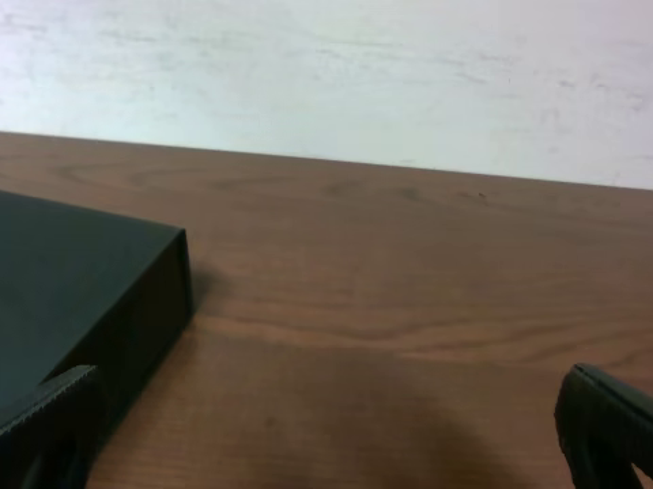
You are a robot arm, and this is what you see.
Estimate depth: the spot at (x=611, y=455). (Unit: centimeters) 7.8 centimeters.
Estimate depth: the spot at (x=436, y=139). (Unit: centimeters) 58.7 centimeters.
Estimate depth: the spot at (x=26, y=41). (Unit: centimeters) 53.4 centimeters.
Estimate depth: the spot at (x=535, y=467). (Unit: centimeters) 26.6 centimeters.
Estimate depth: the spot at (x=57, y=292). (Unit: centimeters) 23.2 centimeters.
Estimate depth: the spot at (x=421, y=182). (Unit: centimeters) 57.9 centimeters.
